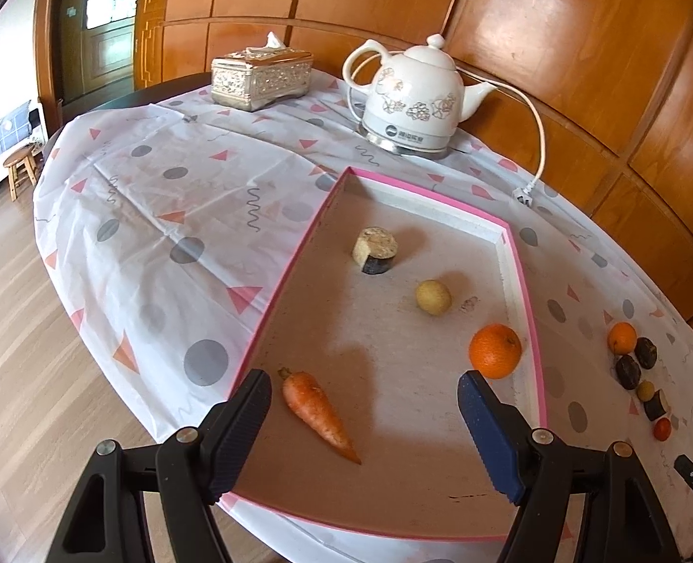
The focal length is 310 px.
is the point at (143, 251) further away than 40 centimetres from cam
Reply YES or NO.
NO.
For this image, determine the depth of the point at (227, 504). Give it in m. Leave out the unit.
0.139
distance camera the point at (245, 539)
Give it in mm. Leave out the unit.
130
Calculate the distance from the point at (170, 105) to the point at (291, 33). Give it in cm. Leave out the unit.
33.8
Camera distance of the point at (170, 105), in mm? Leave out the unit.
441
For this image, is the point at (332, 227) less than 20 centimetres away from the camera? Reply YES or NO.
NO.
